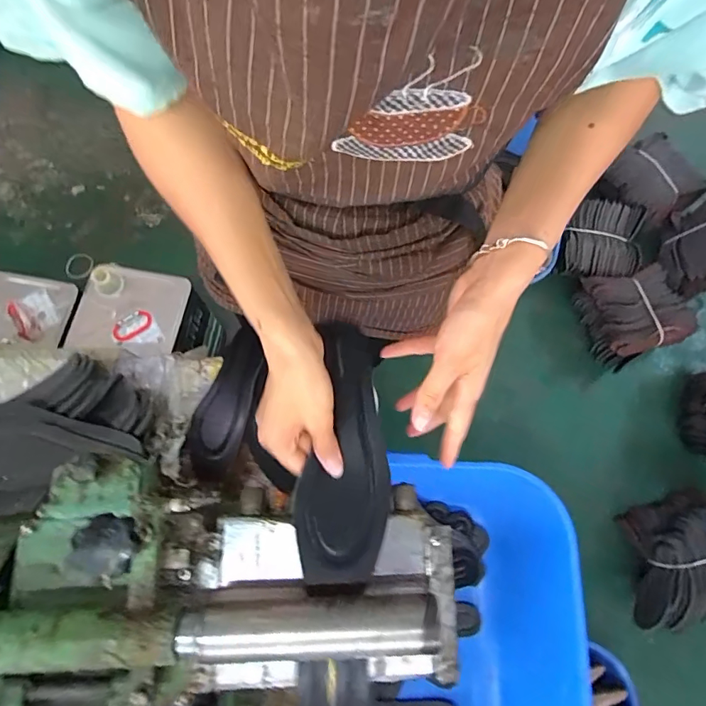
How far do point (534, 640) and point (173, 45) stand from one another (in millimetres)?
866

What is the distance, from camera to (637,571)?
1.153m

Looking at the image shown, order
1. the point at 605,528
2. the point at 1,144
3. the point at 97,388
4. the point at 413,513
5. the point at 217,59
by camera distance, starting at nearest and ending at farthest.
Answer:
the point at 217,59 → the point at 413,513 → the point at 97,388 → the point at 605,528 → the point at 1,144

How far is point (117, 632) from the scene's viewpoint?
0.982ft

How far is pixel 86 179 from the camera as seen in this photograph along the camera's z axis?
1.542 metres

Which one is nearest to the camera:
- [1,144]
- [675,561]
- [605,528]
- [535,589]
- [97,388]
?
[97,388]

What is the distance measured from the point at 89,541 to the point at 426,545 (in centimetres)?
24.1

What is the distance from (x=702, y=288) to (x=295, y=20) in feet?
5.246

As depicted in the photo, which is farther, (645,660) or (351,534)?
(645,660)

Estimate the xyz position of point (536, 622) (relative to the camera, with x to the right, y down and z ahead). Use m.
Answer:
(0.293, 0.431, 0.712)

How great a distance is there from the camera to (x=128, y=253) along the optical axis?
4.780 feet

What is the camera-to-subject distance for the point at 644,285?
1.323 m

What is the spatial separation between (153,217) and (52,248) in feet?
1.160

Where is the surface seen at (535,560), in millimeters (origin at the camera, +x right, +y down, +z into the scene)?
(298, 337, 726)

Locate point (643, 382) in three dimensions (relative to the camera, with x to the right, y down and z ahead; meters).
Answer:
(0.907, 0.092, 1.390)

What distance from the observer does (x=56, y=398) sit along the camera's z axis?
565 millimetres

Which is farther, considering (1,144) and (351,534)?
(1,144)

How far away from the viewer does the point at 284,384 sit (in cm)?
33.6

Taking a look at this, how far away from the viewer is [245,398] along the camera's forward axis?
566mm

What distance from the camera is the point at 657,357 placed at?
1.407 meters

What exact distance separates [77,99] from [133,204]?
477 millimetres

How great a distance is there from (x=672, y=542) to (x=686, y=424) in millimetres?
336

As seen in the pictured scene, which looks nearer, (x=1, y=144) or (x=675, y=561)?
(x=675, y=561)
